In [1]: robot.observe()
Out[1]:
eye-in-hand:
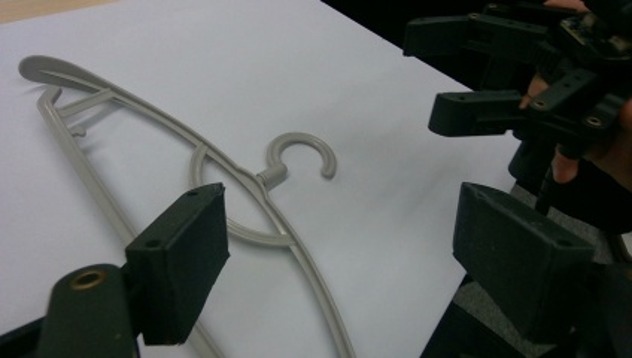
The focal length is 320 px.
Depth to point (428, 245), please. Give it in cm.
27.9 cm
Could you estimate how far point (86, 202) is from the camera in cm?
23.8 cm
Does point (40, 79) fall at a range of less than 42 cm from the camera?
yes
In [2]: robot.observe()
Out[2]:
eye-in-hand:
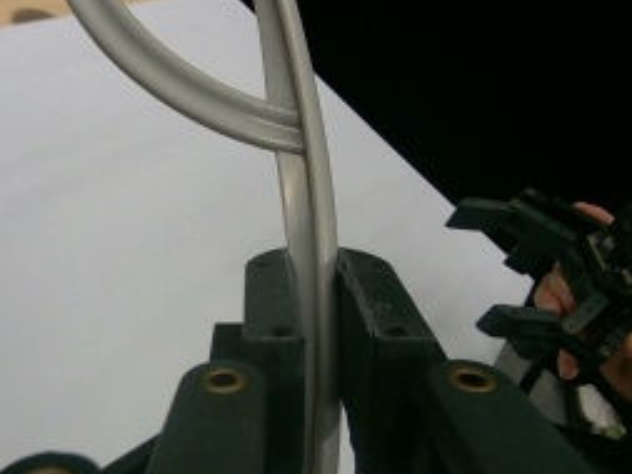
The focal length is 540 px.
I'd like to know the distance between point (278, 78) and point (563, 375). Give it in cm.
32.9 cm
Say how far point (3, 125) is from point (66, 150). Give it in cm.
4.6 cm
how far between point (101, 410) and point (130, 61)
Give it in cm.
26.9 cm
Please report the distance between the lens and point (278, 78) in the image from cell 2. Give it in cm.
9.8 cm
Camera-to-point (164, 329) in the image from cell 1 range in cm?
6.8 cm
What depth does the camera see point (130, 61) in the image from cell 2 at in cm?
9.0 cm
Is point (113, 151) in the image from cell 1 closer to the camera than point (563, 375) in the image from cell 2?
yes
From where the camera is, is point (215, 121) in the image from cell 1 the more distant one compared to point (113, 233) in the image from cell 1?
yes
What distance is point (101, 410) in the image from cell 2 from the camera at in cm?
30.5 cm
